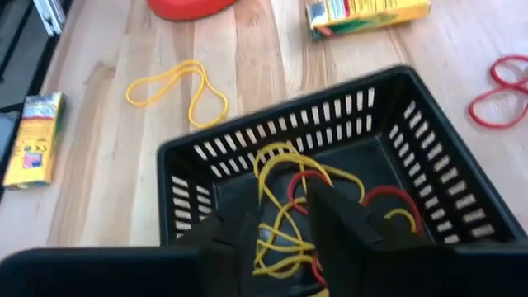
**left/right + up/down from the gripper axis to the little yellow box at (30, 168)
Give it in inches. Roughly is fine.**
left 8, down 2

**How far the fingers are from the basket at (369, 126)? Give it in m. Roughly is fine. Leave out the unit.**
0.10

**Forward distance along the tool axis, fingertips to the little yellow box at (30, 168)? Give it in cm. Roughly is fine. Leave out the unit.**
12

